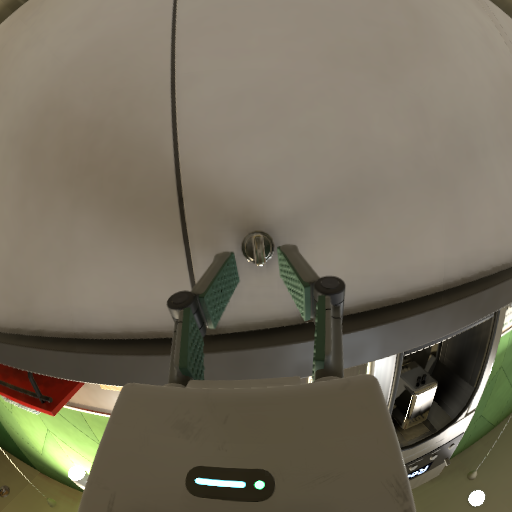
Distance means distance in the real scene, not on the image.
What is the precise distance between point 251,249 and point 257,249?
20 mm

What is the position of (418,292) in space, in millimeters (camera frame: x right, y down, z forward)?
(172, 39, 211)

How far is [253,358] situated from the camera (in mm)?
187

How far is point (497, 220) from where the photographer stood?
0.670ft

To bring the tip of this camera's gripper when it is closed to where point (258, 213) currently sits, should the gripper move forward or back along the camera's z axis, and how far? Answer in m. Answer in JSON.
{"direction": "forward", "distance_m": 0.038}

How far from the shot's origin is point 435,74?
0.582ft

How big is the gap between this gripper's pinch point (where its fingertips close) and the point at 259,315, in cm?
6.6

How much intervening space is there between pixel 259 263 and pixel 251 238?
2.6cm

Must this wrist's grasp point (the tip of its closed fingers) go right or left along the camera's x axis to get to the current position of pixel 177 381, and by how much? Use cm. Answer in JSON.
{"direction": "left", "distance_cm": 3.2}

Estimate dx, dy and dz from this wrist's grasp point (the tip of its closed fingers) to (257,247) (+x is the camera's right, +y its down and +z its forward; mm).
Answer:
(0, -16, 15)

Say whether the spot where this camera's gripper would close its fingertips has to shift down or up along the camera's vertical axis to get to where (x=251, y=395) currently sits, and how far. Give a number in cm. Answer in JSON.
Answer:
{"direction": "down", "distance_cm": 2.6}

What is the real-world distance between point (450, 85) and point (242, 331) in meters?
0.394

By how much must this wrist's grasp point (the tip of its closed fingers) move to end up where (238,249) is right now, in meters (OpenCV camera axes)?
(-0.016, -0.015, 0.042)

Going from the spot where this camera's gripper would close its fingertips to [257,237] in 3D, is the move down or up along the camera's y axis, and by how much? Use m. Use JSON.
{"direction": "up", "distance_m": 0.023}

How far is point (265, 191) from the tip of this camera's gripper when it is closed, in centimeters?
7.4

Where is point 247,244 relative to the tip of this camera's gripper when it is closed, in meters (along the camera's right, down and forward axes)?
(-0.008, -0.019, 0.034)

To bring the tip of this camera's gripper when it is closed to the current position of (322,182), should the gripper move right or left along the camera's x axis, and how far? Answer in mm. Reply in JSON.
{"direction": "right", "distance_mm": 56}

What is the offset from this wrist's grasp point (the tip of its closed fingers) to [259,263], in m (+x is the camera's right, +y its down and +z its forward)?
(0.002, -0.005, 0.017)

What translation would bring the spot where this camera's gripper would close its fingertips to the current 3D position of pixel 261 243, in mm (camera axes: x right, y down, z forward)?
(3, -19, 15)

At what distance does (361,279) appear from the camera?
0.679ft
